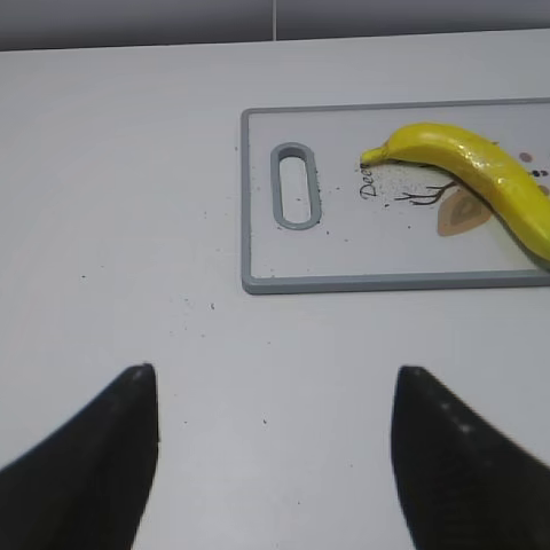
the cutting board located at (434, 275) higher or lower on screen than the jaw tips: Higher.
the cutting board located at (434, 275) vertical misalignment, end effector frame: 3.6 inches down.
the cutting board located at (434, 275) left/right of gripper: Right.
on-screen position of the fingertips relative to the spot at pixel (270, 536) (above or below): Above.
